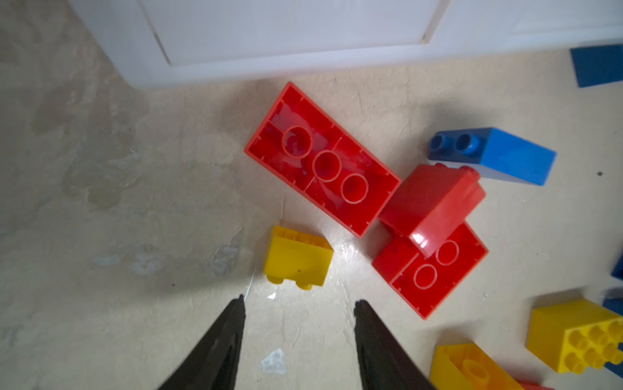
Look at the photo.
Question: Toward the containers seen at (x=270, y=33) in the image: is the small yellow lego seen at (x=298, y=258) moved up or down?
a) down
b) up
Answer: b

Question: Considering only the image's vertical axis, to reach the small yellow lego seen at (x=298, y=258), which way does the upturned red lego seen at (x=322, y=160) need to move?
a) down
b) up
Answer: a

Question: Is the small yellow lego seen at (x=298, y=258) supposed to come closer to the camera or go farther from the camera to get to the containers seen at (x=270, y=33)?
a) farther
b) closer
Answer: b

